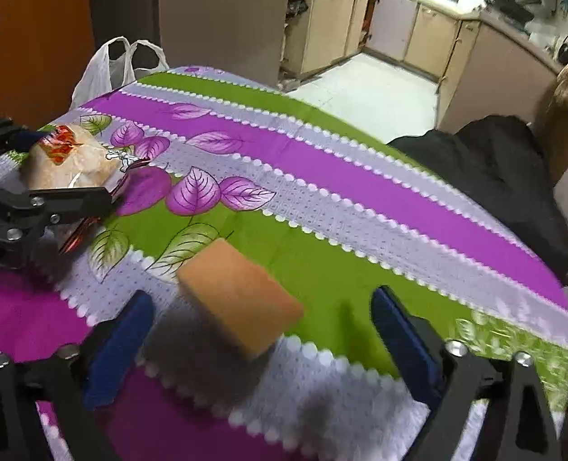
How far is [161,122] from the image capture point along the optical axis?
22.7 cm

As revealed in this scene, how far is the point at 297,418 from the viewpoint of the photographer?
0.105 m

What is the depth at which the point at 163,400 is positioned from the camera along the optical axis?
99 mm

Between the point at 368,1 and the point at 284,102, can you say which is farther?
the point at 368,1

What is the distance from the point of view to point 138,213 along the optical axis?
0.161 metres

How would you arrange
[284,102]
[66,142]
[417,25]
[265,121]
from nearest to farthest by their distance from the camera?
[66,142] → [265,121] → [284,102] → [417,25]

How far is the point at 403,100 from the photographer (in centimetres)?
163.9

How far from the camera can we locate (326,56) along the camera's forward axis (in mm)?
1571

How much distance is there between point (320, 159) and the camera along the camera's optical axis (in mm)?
218

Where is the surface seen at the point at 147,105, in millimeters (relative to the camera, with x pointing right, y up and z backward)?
(-144, 133, -247)

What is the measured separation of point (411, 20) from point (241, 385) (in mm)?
2853

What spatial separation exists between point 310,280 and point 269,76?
1096mm

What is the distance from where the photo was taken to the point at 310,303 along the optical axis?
0.471 ft

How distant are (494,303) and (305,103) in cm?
26.2

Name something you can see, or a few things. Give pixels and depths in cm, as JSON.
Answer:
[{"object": "orange sponge block", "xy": [240, 299], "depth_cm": 10.7}]

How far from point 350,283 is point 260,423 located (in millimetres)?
90

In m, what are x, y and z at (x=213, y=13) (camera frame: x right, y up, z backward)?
(-0.187, 0.614, -0.588)
